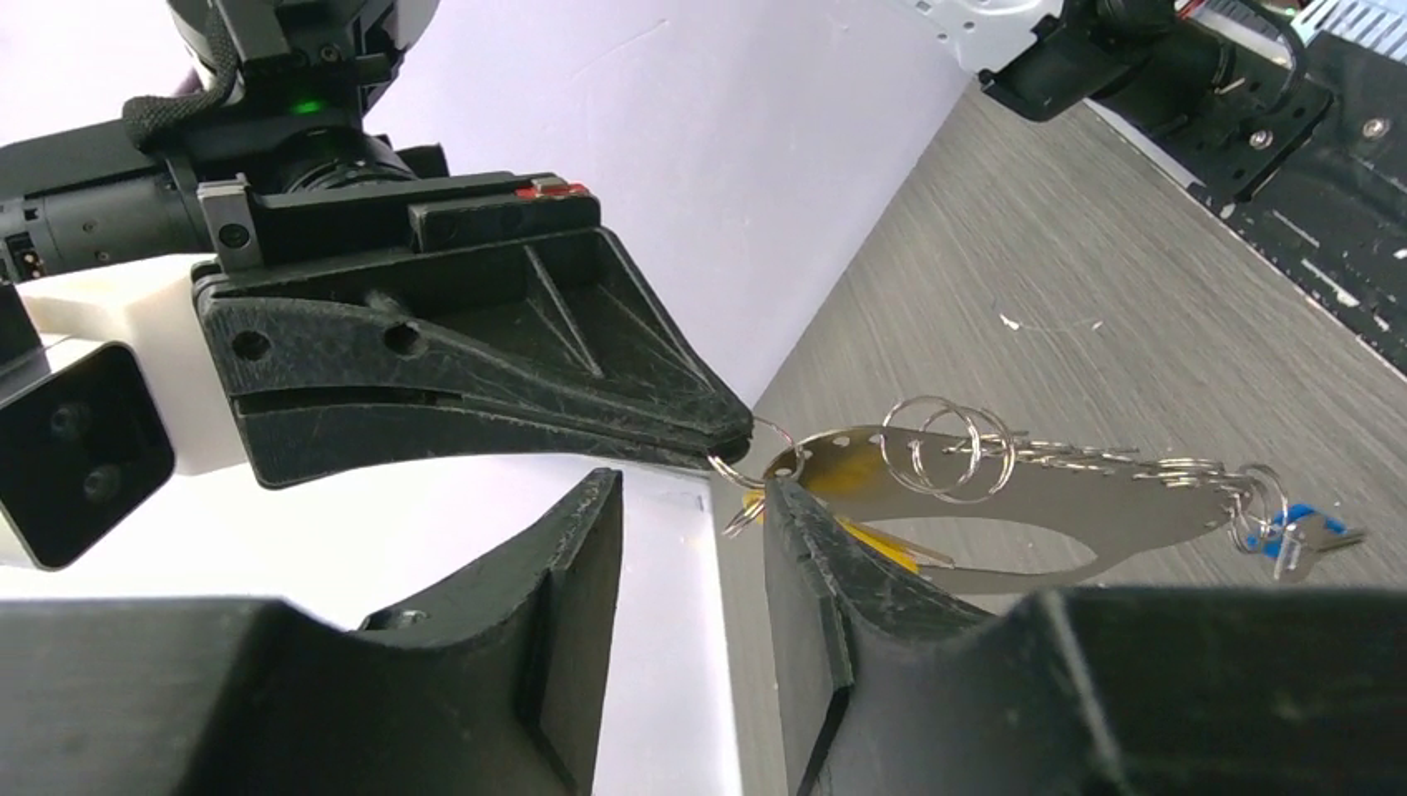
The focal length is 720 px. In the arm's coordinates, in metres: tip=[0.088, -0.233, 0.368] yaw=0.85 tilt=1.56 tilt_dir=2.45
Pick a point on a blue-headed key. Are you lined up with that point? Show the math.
Blue-headed key: pixel (1301, 531)
Spot straight below the gripper: right of the image
Gap right in the image ≈ -0.055 m
Gap up in the image ≈ 0.091 m
Image right, in the arm's axes = (cos(yaw), sin(yaw)) = (cos(0.85), sin(0.85)) = (0.660, 0.751)
Image up, in the arm's axes = (-sin(yaw), cos(yaw)) = (-0.751, 0.660)
Move = gap right × image right + gap up × image up = -0.055 × (0.660, 0.751) + 0.091 × (-0.751, 0.660) = (-0.105, 0.019) m
Target = tip + move = (0.088, -0.233) + (-0.105, 0.019) = (-0.017, -0.214) m
Length of the move = √((-0.105)² + 0.019²) = 0.107 m
Lined up (within 0.02 m)? 0.107 ≥ 0.02, so no
